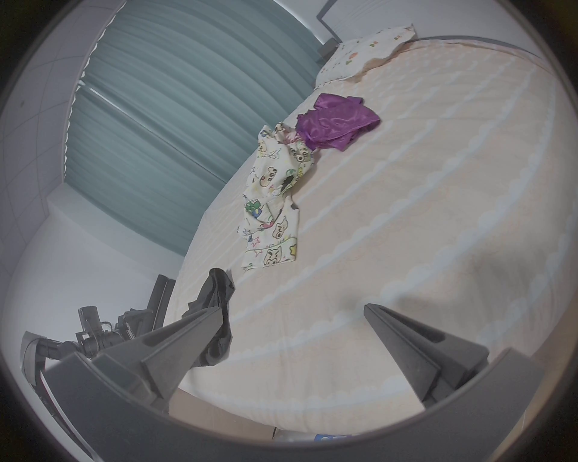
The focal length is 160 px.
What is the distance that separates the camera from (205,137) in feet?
4.238

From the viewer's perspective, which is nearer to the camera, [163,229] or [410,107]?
[410,107]

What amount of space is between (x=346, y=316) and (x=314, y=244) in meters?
0.109

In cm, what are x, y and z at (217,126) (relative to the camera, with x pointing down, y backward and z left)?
(-101.3, -124.6, 68.3)

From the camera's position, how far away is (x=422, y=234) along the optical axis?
124 mm

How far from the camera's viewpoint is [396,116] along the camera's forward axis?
0.702 feet

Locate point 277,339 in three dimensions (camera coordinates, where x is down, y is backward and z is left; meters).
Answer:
(0.144, -0.182, 0.014)

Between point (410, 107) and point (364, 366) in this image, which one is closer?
point (364, 366)

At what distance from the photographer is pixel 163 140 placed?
119.7cm

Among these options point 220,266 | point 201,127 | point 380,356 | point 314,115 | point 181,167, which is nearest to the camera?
point 380,356

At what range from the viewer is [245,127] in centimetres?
129.9

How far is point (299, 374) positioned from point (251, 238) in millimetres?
281

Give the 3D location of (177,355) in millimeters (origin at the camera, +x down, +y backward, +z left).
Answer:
(52, -46, 47)

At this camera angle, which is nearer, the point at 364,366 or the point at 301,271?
the point at 364,366

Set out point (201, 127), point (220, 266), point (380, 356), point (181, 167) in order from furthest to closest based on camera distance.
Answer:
point (181, 167) → point (201, 127) → point (220, 266) → point (380, 356)

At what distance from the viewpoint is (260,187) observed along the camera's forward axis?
33.5cm

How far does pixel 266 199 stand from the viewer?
324 millimetres

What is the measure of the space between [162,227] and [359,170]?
8.496 ft

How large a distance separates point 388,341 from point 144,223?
2.803 m

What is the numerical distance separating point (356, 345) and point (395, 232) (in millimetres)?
119

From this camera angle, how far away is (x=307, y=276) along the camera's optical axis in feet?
0.673

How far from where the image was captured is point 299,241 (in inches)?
9.91

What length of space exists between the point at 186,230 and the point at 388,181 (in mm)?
2435
